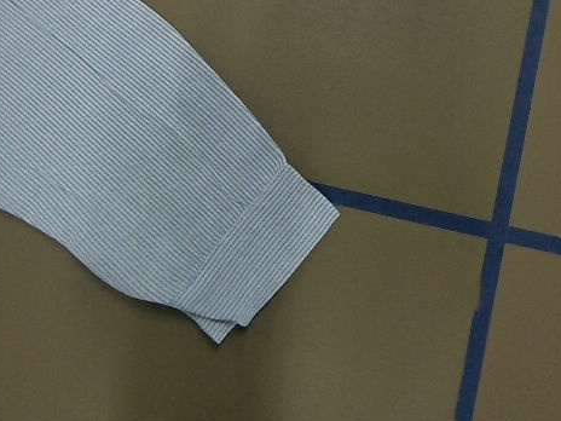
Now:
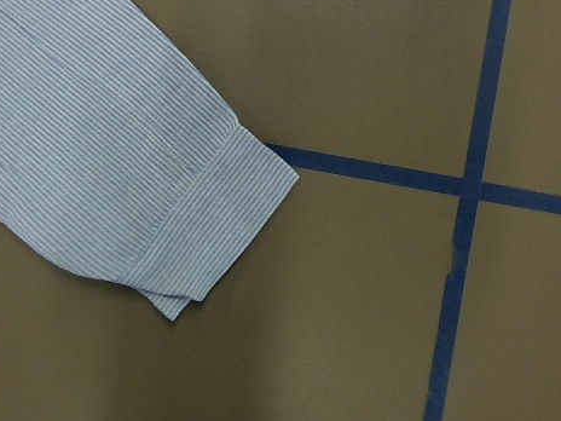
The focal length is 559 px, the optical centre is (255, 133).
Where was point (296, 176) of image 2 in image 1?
[337, 213]
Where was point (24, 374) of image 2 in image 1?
[76, 388]
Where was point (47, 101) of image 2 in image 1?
[110, 133]
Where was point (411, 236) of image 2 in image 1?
[442, 274]
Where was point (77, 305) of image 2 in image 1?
[129, 325]
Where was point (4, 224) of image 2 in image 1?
[63, 246]
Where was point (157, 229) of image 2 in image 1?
[207, 257]
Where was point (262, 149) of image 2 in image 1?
[307, 187]
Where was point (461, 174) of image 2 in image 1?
[489, 218]
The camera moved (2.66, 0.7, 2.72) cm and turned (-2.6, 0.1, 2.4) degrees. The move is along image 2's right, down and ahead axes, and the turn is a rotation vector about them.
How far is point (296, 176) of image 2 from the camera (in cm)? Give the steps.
In image 1: (337, 213)
Lens distortion: small
Without the rotation = (337, 213) rotated by (2.6, -0.1, -2.4) degrees = (338, 184)
Disparity in x = 338 − 296 = 42 px
Pixels from centre = 338 − 255 = 83 px
Depth = (focal length × move right − pixels from centre × move ahead) ÷ disparity = (559 × 2.66 − 83 × 2.72) ÷ 42 = (1486.94 − 225.76) ÷ 42 = 1261.18 ÷ 42 = 30.0 cm
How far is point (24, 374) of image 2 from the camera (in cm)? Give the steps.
In image 1: (76, 388)
Lens distortion: small
Without the rotation = (76, 388) rotated by (2.6, -0.1, -2.4) degrees = (89, 365)
Disparity in x = 89 − 24 = 65 px
Pixels from centre = 89 − 255 = -166 px
Depth = (focal length × move right − pixels from centre × move ahead) ÷ disparity = (559 × 2.66 − (-166) × 2.72) ÷ 65 = (1486.94 − (-451.52)) ÷ 65 = 1938.46 ÷ 65 = 29.8 cm
